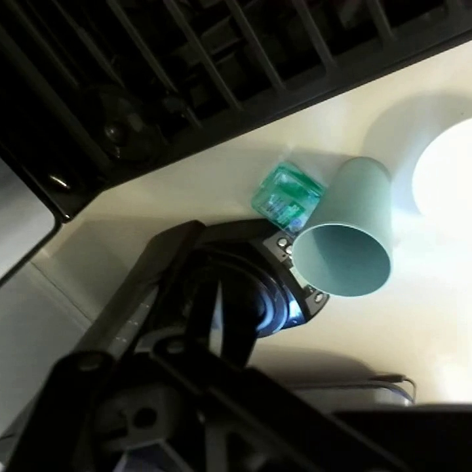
which way should the blue-green cup move sideways to be horizontally centered in the image? one word please. -> left
Is the blue-green cup too wide for a 5in grip? -> no
